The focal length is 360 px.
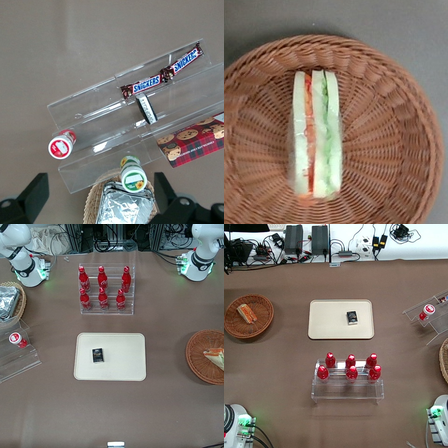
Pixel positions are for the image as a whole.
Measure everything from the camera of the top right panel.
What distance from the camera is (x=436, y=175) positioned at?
420 mm

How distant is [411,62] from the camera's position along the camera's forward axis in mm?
452

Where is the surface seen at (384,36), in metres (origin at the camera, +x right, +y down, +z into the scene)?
(0.058, -0.090, 0.445)

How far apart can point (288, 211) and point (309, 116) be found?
0.158 metres

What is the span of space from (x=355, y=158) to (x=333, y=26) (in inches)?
6.44

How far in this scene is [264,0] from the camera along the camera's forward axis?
0.435m

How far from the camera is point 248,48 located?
445 mm

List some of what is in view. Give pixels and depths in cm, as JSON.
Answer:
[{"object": "sandwich", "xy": [314, 133], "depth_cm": 37.5}, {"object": "basket", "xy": [316, 153], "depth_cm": 36.4}]

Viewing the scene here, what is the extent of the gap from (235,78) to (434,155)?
0.238 metres

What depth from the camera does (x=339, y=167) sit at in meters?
0.364

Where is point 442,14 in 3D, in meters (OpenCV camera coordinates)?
(0.126, -0.115, 0.442)

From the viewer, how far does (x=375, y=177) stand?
463mm

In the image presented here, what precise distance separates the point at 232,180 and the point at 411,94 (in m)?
0.247

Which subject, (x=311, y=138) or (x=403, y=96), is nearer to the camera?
(x=311, y=138)

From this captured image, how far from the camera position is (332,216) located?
0.474 metres

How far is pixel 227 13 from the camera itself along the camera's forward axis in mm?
437

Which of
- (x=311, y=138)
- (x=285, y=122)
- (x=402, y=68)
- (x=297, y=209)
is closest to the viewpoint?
(x=311, y=138)

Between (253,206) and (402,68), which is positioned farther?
(253,206)
